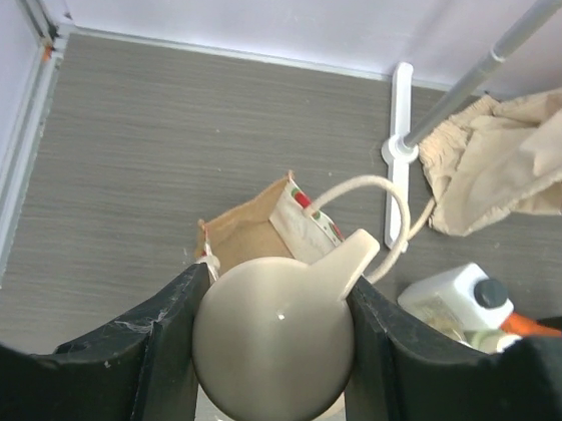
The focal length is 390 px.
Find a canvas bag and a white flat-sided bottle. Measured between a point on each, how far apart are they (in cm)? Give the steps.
Canvas bag: pixel (520, 154), depth ≈ 51.5 cm
White flat-sided bottle: pixel (460, 300), depth ≈ 47.4 cm
Gap in the image plane ≈ 21.0 cm
Depth gap = 51.5 - 47.4 = 4.1 cm
Total distance = √(gap in the image plane² + depth gap²) = √(21.0² + 4.1²) = 21.4 cm
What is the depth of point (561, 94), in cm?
66.0
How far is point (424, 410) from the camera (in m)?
0.060
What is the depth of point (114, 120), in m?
0.635
